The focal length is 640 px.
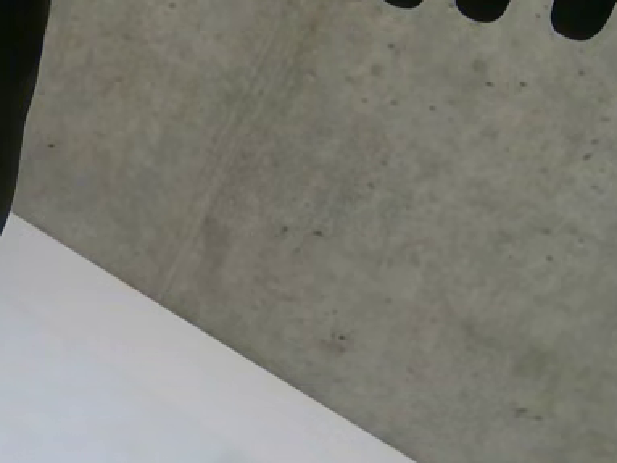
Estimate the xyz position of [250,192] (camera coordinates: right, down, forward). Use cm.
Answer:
(-6.6, -4.4, 71.8)

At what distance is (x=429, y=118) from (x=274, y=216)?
0.656 ft

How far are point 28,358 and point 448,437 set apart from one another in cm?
43.5

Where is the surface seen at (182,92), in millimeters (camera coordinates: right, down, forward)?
(-145, -160, 724)

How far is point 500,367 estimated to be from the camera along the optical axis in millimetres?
673

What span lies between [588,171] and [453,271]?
167mm

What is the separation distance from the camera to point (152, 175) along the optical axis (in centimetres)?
74.4

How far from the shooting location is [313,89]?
0.689 meters

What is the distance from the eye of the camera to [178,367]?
2.082 feet

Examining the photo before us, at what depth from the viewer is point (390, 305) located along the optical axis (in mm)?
694

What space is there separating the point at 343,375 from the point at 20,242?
39.7 centimetres

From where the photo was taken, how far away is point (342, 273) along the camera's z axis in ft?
2.306

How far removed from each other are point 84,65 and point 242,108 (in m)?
0.208

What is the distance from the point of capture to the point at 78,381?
52.5 centimetres

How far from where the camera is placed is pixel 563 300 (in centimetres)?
65.2

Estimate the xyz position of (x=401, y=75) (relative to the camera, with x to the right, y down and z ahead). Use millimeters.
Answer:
(98, -165, 665)

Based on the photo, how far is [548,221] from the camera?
64.6cm

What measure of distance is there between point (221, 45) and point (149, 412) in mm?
401
